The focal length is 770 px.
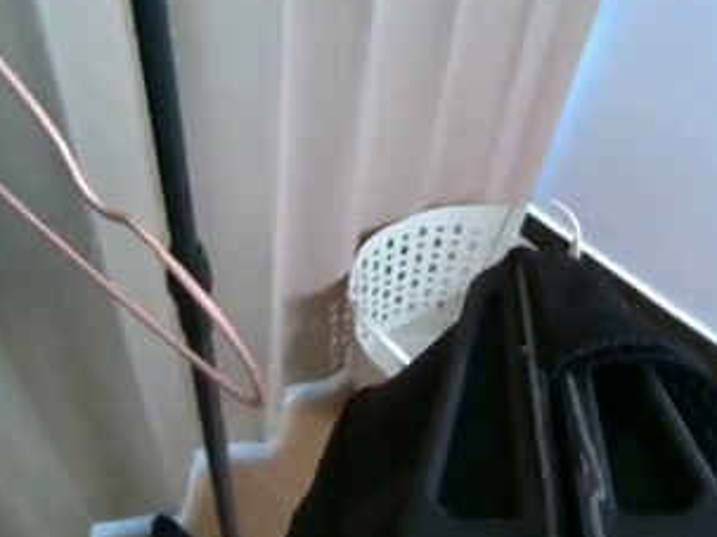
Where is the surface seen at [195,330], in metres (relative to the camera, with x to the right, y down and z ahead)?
(-0.134, 0.053, 0.684)

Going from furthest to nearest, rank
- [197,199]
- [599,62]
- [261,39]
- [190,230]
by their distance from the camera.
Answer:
[599,62]
[197,199]
[261,39]
[190,230]

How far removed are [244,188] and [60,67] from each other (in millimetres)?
294

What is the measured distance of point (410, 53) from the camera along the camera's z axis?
3.574 feet

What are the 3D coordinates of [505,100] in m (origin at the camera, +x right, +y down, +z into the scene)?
(0.261, -0.296, 1.360)

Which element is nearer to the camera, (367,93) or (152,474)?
(367,93)

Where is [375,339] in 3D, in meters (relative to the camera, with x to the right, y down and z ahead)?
(0.029, 0.108, 1.186)

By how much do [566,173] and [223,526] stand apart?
104.1 cm

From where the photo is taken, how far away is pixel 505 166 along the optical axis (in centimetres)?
152.4

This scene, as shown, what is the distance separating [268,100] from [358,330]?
436 millimetres

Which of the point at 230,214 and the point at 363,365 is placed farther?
the point at 363,365

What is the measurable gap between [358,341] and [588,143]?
67.6 cm

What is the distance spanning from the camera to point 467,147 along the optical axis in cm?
138.3

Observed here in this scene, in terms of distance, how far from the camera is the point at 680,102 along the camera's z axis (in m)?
1.352

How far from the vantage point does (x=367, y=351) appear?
122.5 cm

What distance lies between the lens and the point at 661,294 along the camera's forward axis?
159.7cm

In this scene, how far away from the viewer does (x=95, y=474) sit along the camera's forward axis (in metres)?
1.179

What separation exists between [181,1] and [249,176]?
0.755 ft

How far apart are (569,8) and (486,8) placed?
0.259 m

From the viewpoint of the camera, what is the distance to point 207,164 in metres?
0.941

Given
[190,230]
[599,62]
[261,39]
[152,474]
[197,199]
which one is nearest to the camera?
[190,230]

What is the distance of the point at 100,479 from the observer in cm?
118.9
